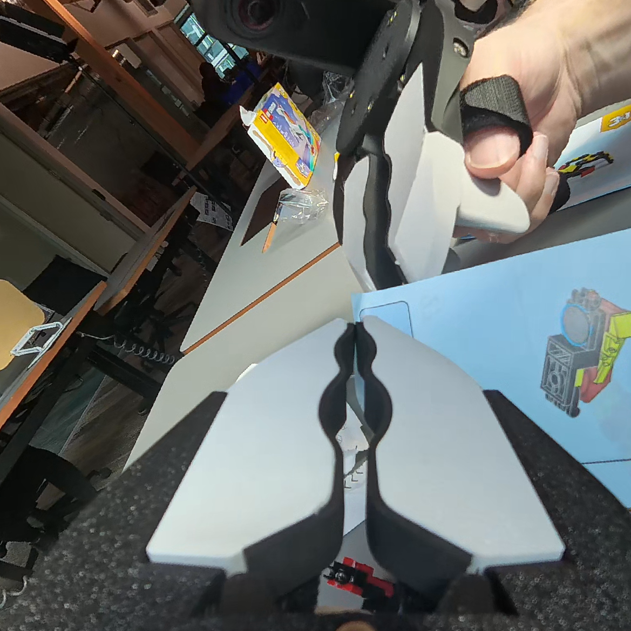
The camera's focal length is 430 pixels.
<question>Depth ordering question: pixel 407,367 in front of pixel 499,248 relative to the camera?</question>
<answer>yes</answer>
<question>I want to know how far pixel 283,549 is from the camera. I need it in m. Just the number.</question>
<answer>0.064</answer>
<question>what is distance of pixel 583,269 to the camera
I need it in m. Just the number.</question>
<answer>0.125</answer>
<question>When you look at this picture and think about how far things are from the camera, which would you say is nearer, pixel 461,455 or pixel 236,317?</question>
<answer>pixel 461,455</answer>
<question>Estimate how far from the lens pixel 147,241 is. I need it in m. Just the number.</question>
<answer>2.906</answer>
